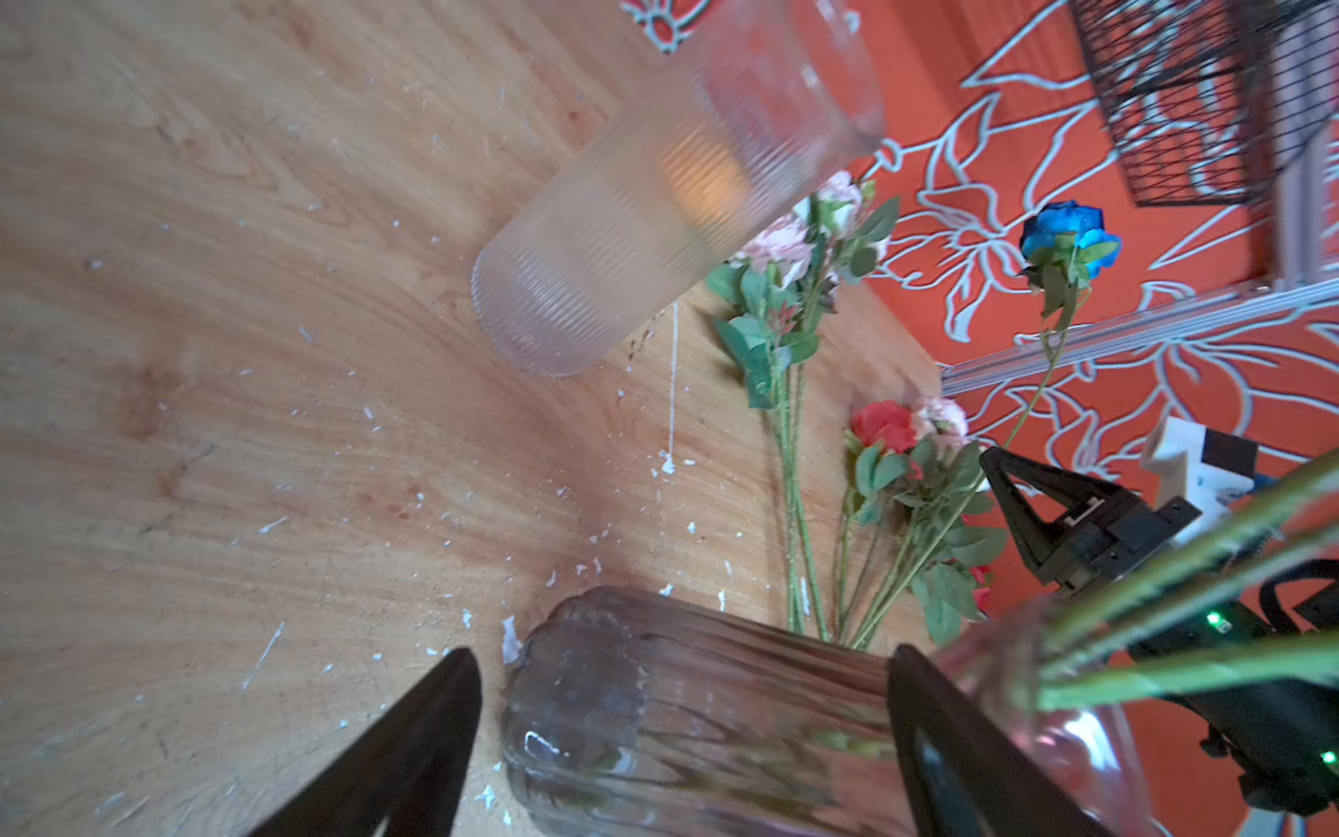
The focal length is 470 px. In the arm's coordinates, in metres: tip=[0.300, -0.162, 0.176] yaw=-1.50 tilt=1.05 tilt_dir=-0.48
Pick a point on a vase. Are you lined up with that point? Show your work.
Vase: pixel (685, 722)
Spot straight below the gripper: (419, 632)
Gap right in the picture ≈ 0.054 m
Gap up in the picture ≈ -0.023 m
Picture right, in the arm's axes = (cos(yaw), sin(yaw)) = (cos(-1.50), sin(-1.50)) = (0.071, -0.997)
Picture up, in the arm's axes = (-sin(yaw), cos(yaw)) = (0.997, 0.071)
Move = gap right × picture right + gap up × picture up = 0.054 × (0.071, -0.997) + (-0.023) × (0.997, 0.071) = (-0.019, -0.055) m
Target = tip + move = (0.300, -0.162) + (-0.019, -0.055) = (0.281, -0.217) m
Length of the move = √((-0.019)² + (-0.055)²) = 0.058 m
Lined up (within 0.02 m)? 0.058 ≥ 0.02, so no
